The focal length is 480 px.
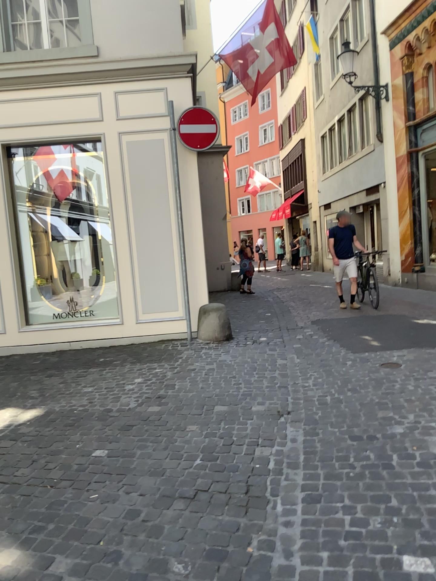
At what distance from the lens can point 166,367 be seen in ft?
16.4

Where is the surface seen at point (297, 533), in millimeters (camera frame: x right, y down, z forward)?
(360, 1120, 2199)

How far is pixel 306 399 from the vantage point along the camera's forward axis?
12.8ft

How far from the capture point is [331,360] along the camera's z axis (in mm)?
4898

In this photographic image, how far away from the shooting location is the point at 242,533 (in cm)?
223

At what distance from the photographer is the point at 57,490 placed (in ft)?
8.88

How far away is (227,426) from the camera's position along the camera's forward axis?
346 cm

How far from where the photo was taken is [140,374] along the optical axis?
481cm

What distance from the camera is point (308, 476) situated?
8.82ft

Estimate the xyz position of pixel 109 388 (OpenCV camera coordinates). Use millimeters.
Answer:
(-1018, 921, 4453)

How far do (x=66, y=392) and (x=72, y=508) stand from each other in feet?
6.66

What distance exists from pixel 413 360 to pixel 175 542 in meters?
3.11

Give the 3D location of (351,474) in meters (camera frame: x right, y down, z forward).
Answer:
(0.74, 1.03, 2.66)

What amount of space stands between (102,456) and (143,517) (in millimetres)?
804

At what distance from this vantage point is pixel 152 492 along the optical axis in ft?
8.63

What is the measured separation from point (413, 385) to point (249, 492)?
1.94 meters

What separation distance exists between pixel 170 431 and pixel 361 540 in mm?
1646
